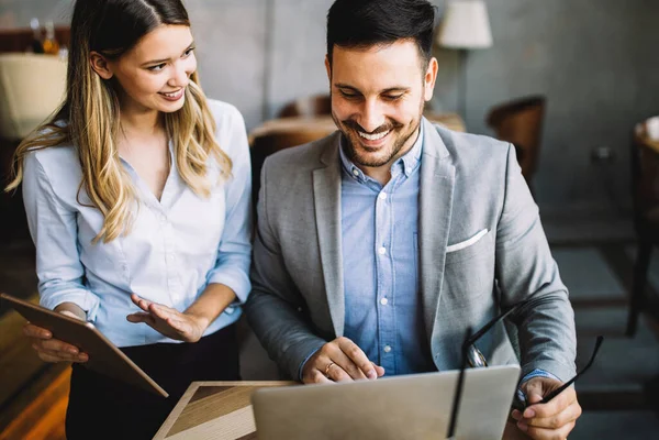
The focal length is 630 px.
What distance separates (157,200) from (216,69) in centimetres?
400

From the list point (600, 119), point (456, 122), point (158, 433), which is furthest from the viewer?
point (600, 119)

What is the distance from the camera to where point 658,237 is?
293 cm

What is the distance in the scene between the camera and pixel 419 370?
5.02ft

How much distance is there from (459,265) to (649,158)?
6.59 feet

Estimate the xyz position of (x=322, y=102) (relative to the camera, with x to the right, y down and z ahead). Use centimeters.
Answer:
(-6, -94, 506)

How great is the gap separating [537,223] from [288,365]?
666 mm

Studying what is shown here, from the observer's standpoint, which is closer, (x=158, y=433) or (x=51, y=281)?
(x=158, y=433)

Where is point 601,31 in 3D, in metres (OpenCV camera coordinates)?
(2.07, -1.43, 4.79)

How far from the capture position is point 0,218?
4.80 meters

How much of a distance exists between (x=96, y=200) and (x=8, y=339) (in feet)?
6.83

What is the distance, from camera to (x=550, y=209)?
205 inches

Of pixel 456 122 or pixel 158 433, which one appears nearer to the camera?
pixel 158 433

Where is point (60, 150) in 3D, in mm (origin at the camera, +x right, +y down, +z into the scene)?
(-629, -163, 1476)

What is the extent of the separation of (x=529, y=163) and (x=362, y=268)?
9.88ft

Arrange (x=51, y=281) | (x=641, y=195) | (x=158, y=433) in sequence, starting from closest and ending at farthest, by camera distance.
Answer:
(x=158, y=433) → (x=51, y=281) → (x=641, y=195)

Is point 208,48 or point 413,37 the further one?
point 208,48

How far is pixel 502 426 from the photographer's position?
1.00m

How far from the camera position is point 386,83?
1.32m

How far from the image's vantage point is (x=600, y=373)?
2908 millimetres

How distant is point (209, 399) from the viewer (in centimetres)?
125

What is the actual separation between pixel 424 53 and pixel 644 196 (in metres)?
2.09

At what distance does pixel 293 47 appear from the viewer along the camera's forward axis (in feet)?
17.0
